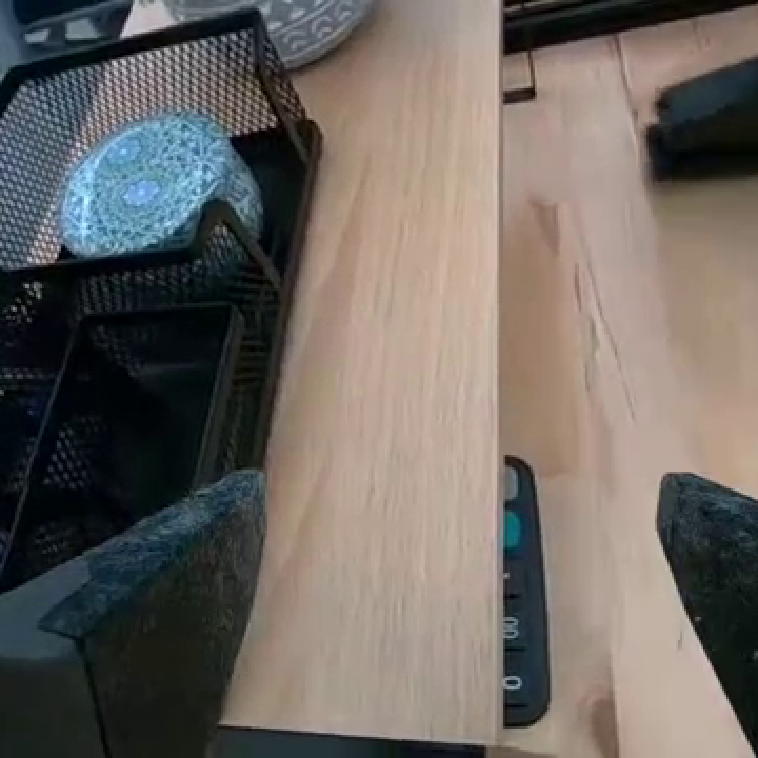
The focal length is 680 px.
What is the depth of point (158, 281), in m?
0.189
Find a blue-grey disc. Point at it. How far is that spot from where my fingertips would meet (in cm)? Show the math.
Where the fingertips would meet: pixel (470, 505), depth ≈ 11.0 cm
Blue-grey disc: pixel (161, 188), depth ≈ 20.9 cm
Ahead = object depth - fingertip depth = 20.9 - 11.0 = 9.9 cm
Right of the fingertips ≈ -8.6 cm
Down from the fingertips ≈ -8.0 cm
Total distance = √(ahead² + right² + down²) = √(9.9² + (-8.6)² + (-8.0)²) = 15.4 cm
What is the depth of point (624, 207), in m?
0.395
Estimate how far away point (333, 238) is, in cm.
23.7
